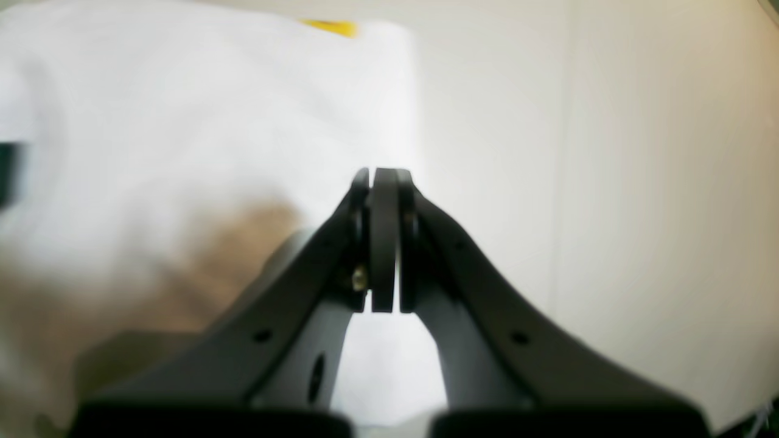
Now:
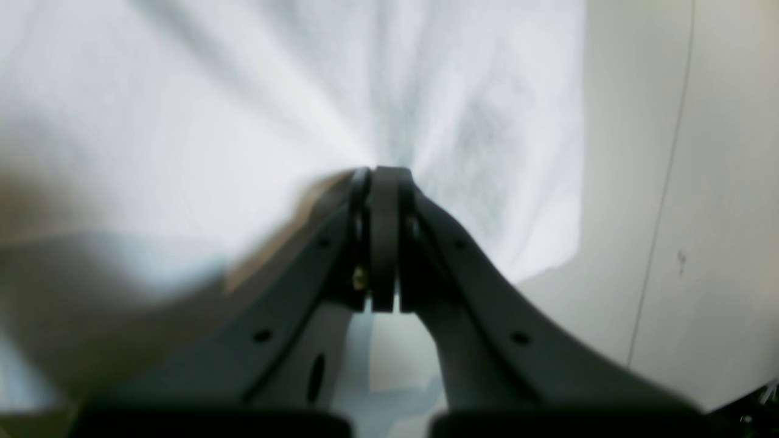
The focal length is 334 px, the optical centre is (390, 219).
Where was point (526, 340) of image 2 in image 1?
on the gripper
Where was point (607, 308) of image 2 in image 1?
hidden
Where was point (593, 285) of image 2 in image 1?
hidden
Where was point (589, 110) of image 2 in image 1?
hidden
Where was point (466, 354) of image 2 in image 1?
on the gripper
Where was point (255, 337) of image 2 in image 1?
on the gripper
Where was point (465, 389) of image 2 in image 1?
on the gripper
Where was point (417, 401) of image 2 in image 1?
out of view
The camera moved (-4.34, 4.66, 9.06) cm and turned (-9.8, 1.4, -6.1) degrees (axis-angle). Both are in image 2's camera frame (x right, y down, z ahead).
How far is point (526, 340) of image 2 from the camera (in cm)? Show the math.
Same point in image 1: it moves with the camera, so can't triangulate
Depth ≈ 5.9 cm
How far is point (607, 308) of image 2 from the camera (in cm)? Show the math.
Same point in image 1: hidden, so can't triangulate
Depth ≈ 19.1 cm
